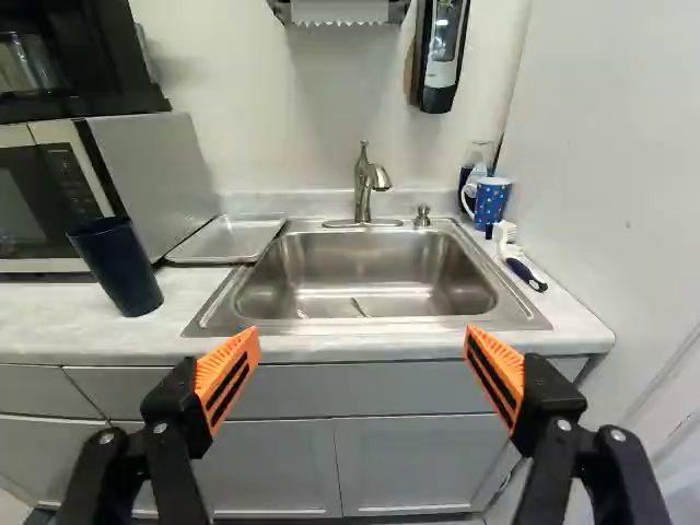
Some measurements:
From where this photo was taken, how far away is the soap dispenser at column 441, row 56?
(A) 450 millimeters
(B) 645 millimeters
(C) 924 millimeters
B
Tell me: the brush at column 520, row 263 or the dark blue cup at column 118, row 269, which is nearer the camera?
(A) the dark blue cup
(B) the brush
A
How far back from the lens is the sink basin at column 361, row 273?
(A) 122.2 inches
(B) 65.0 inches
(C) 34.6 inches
C
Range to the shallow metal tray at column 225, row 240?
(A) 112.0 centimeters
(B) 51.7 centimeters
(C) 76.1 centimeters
C
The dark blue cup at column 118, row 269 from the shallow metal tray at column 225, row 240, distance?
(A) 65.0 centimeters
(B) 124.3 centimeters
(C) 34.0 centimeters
C
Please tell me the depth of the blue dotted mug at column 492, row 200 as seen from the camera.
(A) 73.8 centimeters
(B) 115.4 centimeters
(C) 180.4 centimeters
A
